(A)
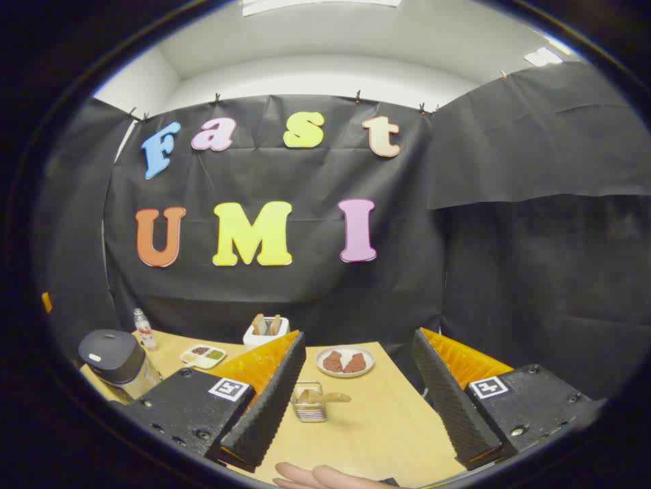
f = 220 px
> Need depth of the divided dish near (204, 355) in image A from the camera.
Approx. 0.636 metres.
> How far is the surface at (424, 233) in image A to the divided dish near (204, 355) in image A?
Approx. 1.139 metres.
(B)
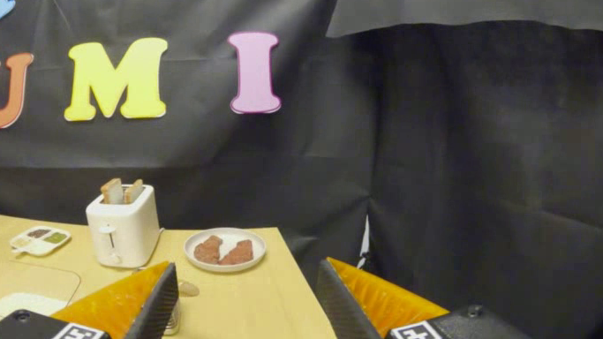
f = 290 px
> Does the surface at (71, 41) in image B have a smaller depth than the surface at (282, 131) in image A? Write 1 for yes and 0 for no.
1
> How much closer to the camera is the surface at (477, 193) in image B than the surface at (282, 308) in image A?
0.291 metres.
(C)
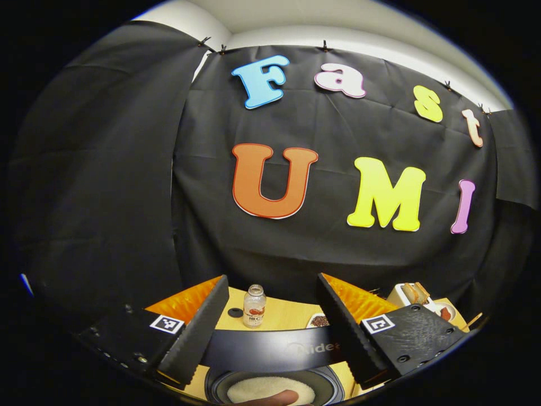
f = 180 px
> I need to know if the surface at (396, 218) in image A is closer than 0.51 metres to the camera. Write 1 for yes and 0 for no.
0
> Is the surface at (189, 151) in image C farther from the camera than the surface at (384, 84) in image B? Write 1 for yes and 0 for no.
0
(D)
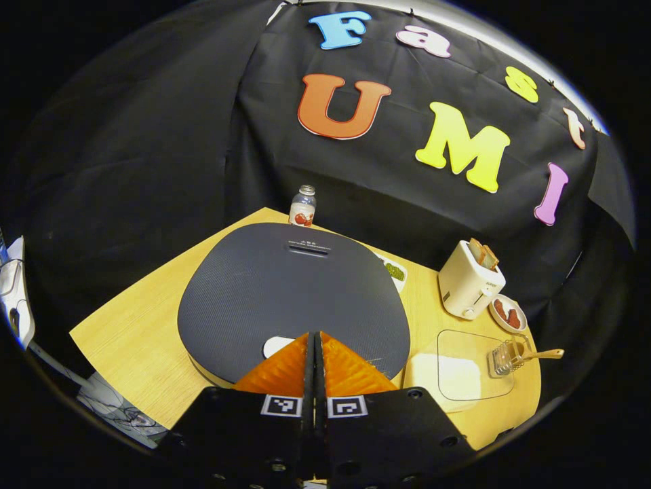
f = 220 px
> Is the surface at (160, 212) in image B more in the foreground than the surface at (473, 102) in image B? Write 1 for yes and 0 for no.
0
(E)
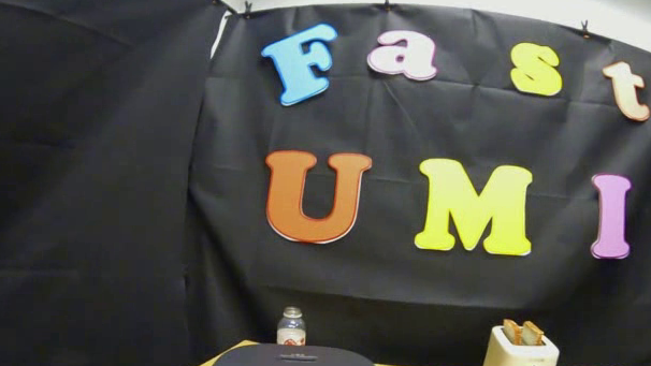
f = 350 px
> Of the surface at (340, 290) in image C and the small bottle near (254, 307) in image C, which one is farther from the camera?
The small bottle near (254, 307) in image C.
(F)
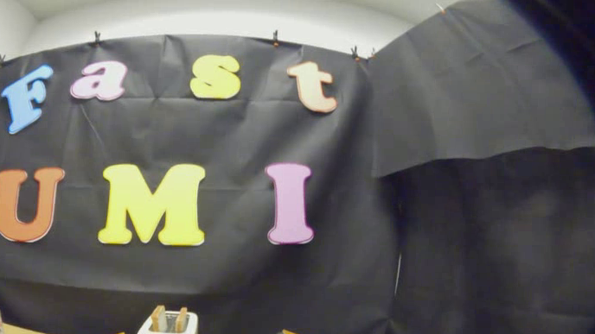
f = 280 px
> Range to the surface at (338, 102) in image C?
Approx. 0.604 metres.
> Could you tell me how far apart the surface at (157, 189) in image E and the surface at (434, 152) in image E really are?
Approx. 0.853 metres.
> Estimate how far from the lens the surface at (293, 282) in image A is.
Approx. 0.931 metres.
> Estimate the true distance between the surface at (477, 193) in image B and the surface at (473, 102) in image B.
Approx. 0.254 metres.
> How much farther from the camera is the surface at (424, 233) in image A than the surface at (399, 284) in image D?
0.398 metres.
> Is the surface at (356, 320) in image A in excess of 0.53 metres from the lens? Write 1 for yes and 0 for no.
1
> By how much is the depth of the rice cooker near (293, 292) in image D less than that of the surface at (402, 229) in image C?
0.403 metres.
